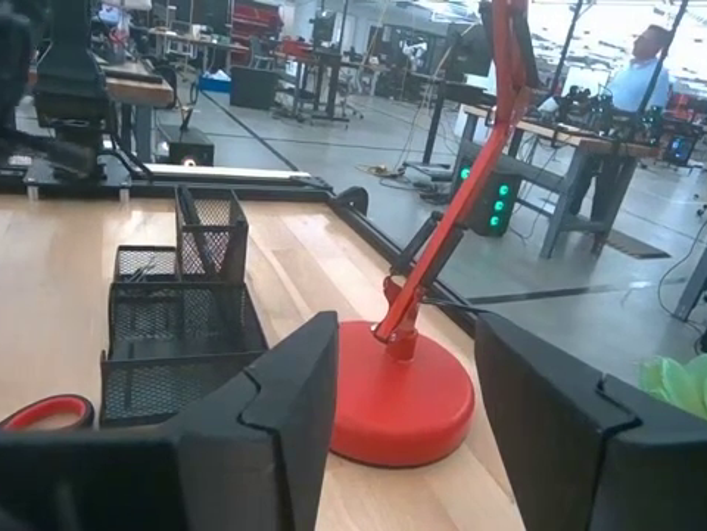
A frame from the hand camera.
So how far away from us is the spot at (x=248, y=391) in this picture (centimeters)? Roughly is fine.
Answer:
7 centimeters.
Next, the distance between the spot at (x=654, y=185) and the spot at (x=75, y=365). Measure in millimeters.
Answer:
5781 millimeters.
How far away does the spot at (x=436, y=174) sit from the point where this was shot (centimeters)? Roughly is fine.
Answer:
411 centimeters.
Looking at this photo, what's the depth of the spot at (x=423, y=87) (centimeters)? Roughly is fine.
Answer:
463 centimeters.
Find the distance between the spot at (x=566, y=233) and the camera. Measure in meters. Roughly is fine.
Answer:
3.78 meters.
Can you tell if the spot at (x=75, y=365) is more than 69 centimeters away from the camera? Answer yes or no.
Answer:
No.
